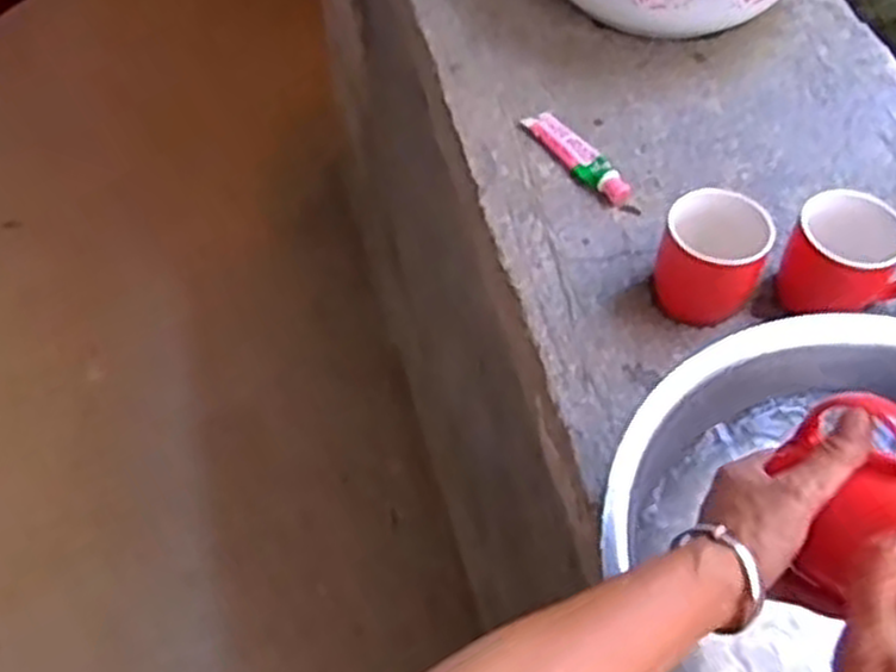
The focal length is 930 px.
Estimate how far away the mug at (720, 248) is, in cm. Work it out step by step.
Opposite edges: (711, 187), (711, 326)
Actual span ~ 10.9 cm
Apparent span = 326 - 187 = 139 px
Distance from the camera = focal length * actual span / apparent span = 930 * 10.9 / 139 = 72.9 cm
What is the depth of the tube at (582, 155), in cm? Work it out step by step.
Opposite edges: (527, 117), (630, 203)
Actual span ~ 12.2 cm
Apparent span = sqrt((630 - 527)**2 + (203 - 117)**2) = 134 px
Distance from the camera = focal length * actual span / apparent span = 930 * 12.2 / 134 = 84.7 cm
